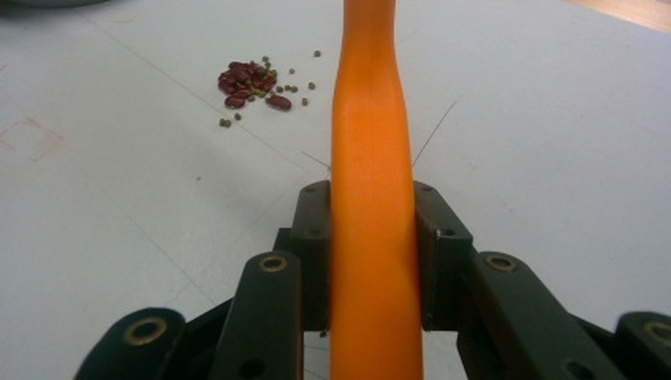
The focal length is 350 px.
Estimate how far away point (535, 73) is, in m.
0.268
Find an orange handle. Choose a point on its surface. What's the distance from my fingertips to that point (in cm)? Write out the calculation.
Where the fingertips would meet: pixel (362, 209), depth ~ 11.2 cm
Orange handle: pixel (375, 325), depth ~ 7.8 cm
Ahead = object depth - fingertip depth = 7.8 - 11.2 = -3.4 cm
Right of the fingertips ~ 0.1 cm
Down from the fingertips ~ 2.4 cm
Straight-line distance = sqrt(ahead**2 + right**2 + down**2) = sqrt((-3.4)**2 + 0.1**2 + 2.4**2) = 4.2 cm
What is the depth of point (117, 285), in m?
0.182
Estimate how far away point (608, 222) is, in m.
0.201
